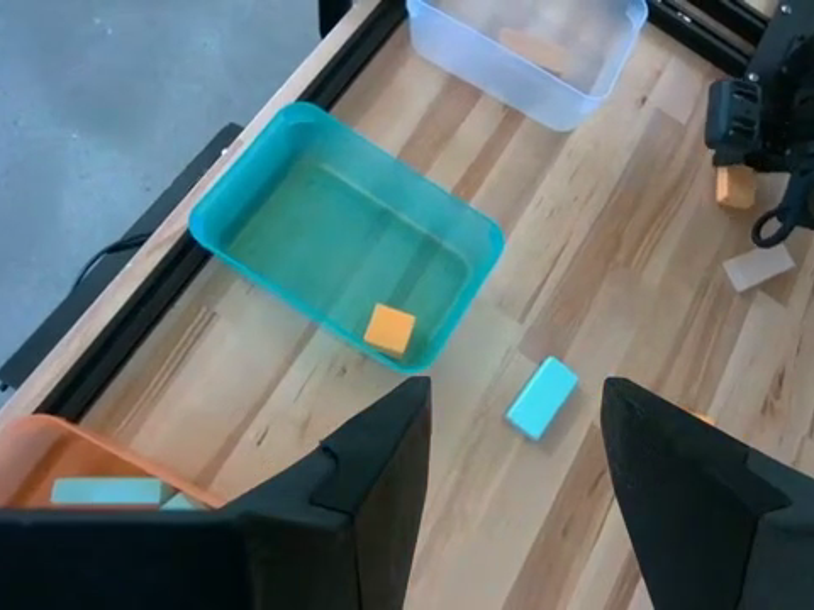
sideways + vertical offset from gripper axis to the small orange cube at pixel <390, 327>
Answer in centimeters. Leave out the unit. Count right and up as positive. [-7.2, -9.3]
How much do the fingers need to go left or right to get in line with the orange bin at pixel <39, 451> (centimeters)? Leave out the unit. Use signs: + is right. -27.9
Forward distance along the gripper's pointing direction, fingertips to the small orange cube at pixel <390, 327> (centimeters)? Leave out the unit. 27.3
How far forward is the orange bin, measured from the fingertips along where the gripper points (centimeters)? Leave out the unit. 18.8
